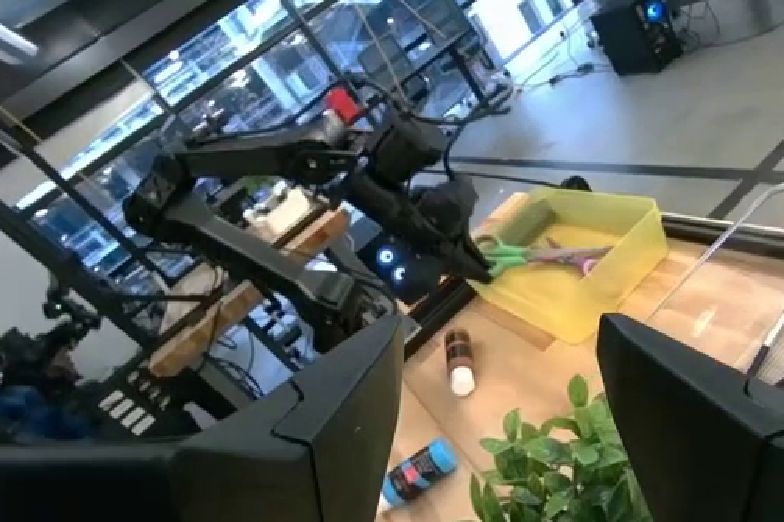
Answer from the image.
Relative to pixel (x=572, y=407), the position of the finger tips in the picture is higher.
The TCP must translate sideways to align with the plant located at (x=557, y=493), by 4.3 cm to the right.
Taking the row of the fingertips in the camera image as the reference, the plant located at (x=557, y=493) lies below it.
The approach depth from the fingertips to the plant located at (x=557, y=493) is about 12.5 cm.
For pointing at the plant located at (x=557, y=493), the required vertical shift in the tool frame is down.
